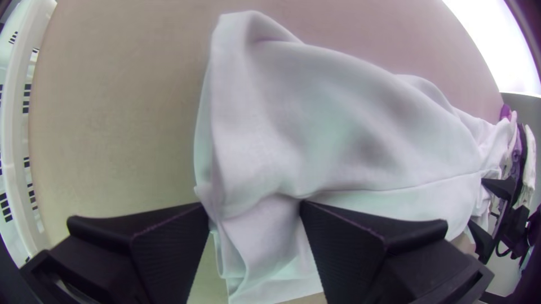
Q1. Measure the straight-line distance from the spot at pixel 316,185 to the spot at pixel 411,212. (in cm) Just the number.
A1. 9.6

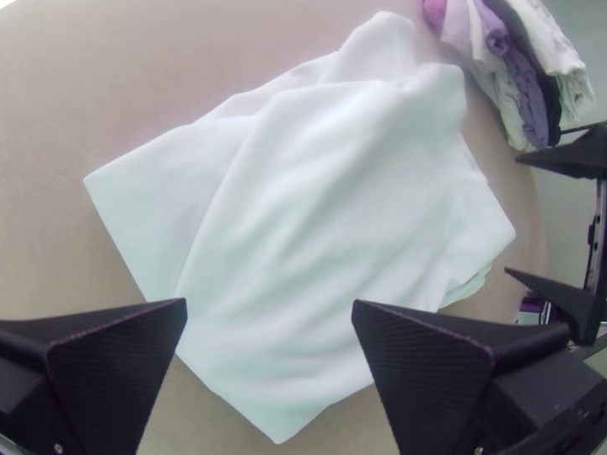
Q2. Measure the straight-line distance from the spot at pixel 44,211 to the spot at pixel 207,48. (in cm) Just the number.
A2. 15.3

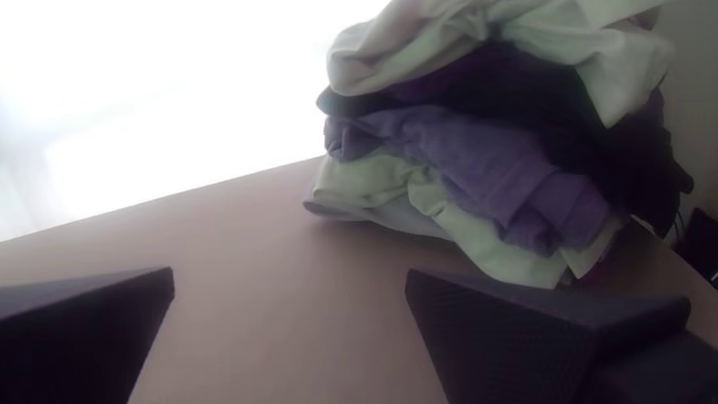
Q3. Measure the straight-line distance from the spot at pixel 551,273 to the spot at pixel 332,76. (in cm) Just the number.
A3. 19.2

